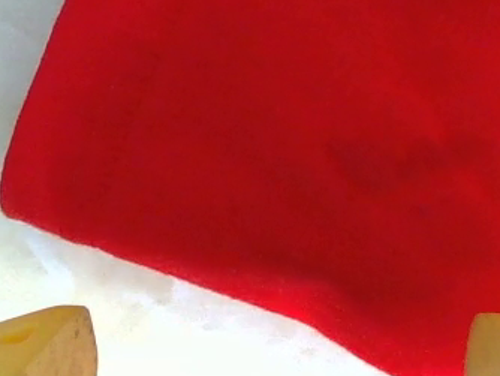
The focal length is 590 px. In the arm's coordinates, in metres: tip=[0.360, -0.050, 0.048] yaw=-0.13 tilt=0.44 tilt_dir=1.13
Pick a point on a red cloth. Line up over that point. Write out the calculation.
Red cloth: at (404, 60)
Spot straight below the gripper: (261, 280)
Offset right in the picture ≈ 0.031 m
Offset up in the picture ≈ 0.047 m
Picture right, in the arm's axes = (cos(yaw), sin(yaw)) = (cos(-0.13), sin(-0.13)) = (0.992, -0.130)
Picture up, in the arm's axes = (-sin(yaw), cos(yaw)) = (0.130, 0.992)
Move = offset right × picture right + offset up × picture up = 0.031 × (0.992, -0.130) + 0.047 × (0.130, 0.992) = (0.037, 0.043) m
Goal = tip + move = (0.360, -0.050) + (0.037, 0.043) = (0.397, -0.007) m
Distance to move = √(0.037² + 0.043²) = 0.057 m
Lined up to begin with (within 0.02 m)? 0.057 ≥ 0.02, so no
